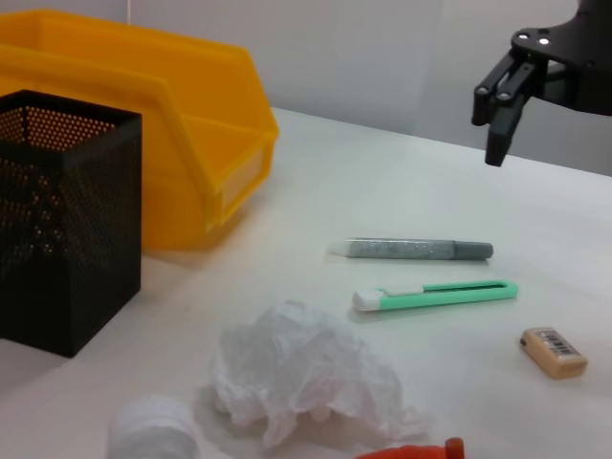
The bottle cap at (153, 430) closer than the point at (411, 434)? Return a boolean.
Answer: true
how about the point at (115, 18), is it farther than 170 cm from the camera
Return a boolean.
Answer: false
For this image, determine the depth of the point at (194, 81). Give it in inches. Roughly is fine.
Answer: 18 in
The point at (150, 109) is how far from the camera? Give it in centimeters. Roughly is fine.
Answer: 34 cm
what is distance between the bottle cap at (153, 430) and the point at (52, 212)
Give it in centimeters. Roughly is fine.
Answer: 11 cm
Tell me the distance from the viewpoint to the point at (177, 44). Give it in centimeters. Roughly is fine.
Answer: 46 cm
